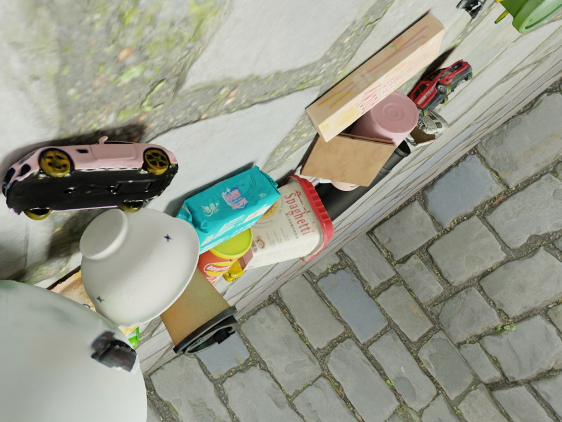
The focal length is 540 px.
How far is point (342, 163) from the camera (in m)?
0.717
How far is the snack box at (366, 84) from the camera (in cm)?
58.9
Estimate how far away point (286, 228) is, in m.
0.725
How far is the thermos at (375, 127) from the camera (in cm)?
77.1
